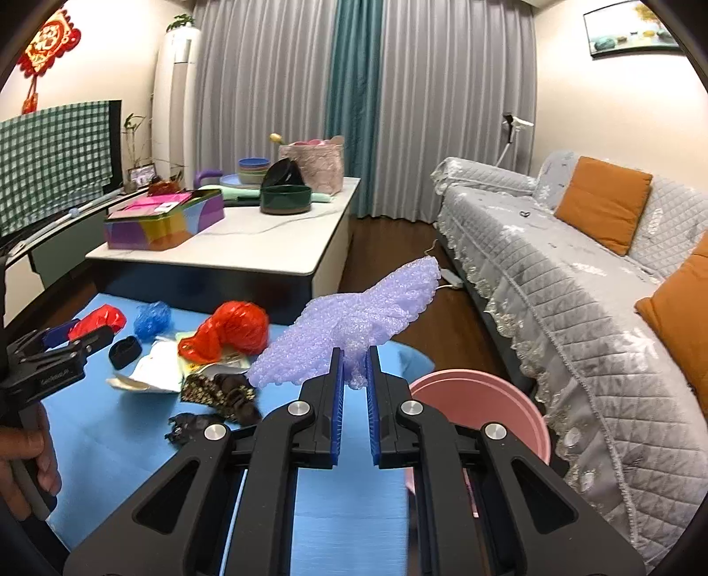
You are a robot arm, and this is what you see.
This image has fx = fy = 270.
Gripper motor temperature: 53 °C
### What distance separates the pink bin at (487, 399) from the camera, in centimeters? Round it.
Estimated at 40 centimetres.

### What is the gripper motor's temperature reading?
The gripper motor's temperature reading is 53 °C.

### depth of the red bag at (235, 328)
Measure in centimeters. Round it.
I'd say 33 centimetres.

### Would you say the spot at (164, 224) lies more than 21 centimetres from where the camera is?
Yes.

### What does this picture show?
A gripper holds a bumpy, pale purple item over a blue surface scattered with crumpled wrappers and bags, in a living room with a sofa and a low table.

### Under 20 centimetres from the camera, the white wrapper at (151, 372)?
No.

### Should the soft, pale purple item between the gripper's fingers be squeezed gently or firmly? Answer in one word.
Gently

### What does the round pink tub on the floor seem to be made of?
It seems to be made of plastic.

